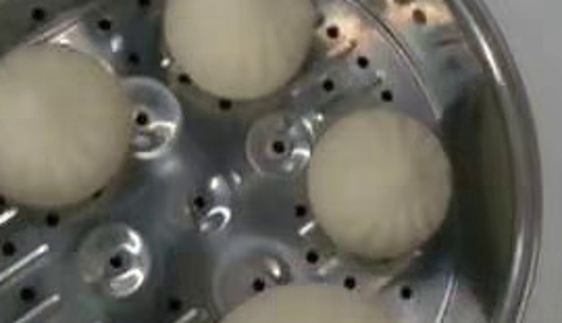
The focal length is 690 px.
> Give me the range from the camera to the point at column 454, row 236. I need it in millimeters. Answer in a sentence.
In camera coordinates, the point at column 454, row 236 has a depth of 346 mm.
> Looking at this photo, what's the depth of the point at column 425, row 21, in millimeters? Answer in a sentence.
Looking through the camera, the point at column 425, row 21 is about 351 mm away.
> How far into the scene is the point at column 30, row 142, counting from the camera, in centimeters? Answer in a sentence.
Looking through the camera, the point at column 30, row 142 is about 30.0 cm away.
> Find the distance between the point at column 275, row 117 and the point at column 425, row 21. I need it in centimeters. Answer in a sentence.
The Euclidean distance from the point at column 275, row 117 to the point at column 425, row 21 measures 9.0 cm.
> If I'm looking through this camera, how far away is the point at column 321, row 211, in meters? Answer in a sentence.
Looking through the camera, the point at column 321, row 211 is about 0.339 m away.
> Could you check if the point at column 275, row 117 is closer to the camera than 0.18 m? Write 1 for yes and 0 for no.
0
